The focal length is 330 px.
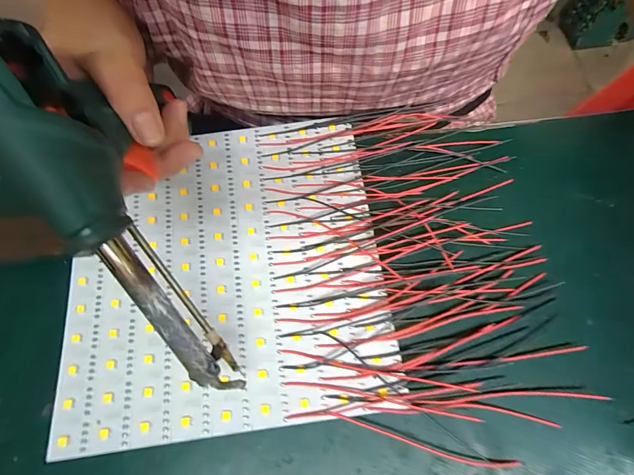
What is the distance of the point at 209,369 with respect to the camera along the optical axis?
0.511 ft

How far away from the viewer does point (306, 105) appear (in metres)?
0.227

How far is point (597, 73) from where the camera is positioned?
1377 millimetres

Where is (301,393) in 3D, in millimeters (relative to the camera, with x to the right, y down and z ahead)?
(-10, 96, 197)

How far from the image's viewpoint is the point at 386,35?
0.167 meters

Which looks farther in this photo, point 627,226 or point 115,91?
point 627,226

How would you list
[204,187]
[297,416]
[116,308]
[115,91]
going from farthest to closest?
[204,187] → [116,308] → [297,416] → [115,91]

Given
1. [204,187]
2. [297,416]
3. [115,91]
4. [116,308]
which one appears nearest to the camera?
[115,91]

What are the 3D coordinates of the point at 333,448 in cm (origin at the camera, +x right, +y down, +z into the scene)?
(0.9, 12.5, 19.2)

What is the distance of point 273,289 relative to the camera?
0.723 feet

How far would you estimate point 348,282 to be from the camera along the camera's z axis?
0.224m

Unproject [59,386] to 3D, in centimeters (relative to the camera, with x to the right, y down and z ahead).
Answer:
(-16.0, 9.3, 19.4)

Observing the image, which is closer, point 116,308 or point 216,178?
point 116,308

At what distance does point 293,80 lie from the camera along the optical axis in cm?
19.0

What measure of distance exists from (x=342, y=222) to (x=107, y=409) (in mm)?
190

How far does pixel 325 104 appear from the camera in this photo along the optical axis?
22.5 cm

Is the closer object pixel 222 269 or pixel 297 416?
pixel 297 416

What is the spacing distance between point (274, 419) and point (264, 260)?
100mm

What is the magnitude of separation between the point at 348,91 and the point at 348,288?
0.127 meters

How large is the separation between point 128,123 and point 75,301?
0.132 m

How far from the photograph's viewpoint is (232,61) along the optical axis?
0.603 feet

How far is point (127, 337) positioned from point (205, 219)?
0.094 m

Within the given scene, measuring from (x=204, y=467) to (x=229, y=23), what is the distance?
243 mm
